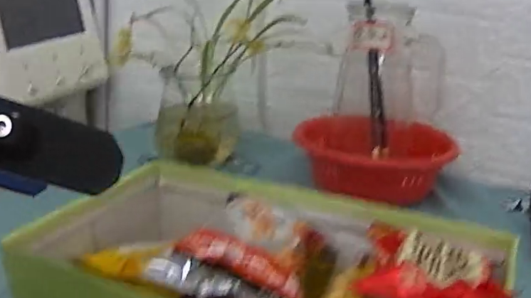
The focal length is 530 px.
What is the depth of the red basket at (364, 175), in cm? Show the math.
Physical size ≈ 14.0 cm
Edges: (308, 152), (442, 168)
Size in the image = √((442 − 308)² + (168 − 152)²) = 135 px
Distance = focal length × physical size ÷ size in the image = 530 × 14.0 ÷ 135 = 55.0 cm
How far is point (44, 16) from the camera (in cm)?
70.6
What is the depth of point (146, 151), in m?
0.71
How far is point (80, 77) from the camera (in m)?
0.77
